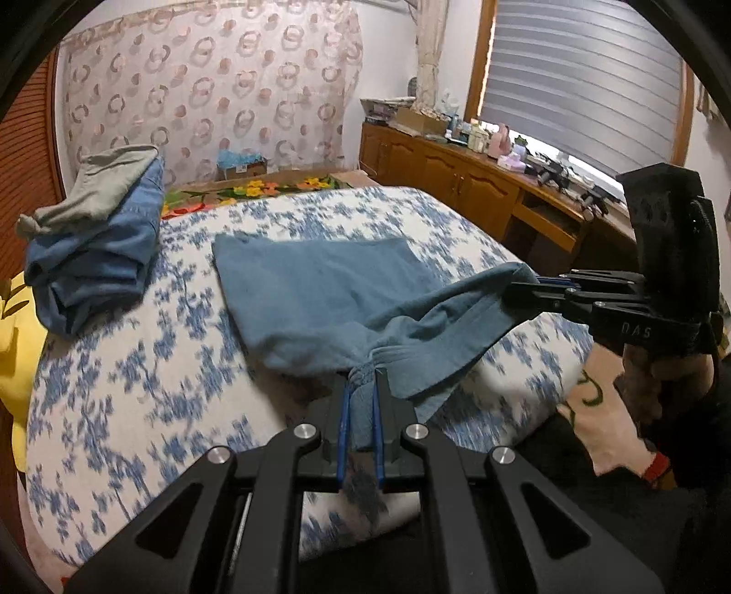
Prompt: Which one is less deep in the scene, the blue-and-white floral bed cover at pixel (137, 379) or the point at (309, 523)?
Response: point at (309, 523)

Prompt: Using depth, how far is the point at (415, 221) from the point at (407, 397)? In centimetres, please. Leave out the unit.
Response: 36.2

Prompt: Quick sanity check: the point at (483, 449) more than 10 cm out from the camera?
Response: Yes.

Prompt: Find a wooden cabinet and give the pixel.
Response: (452, 181)

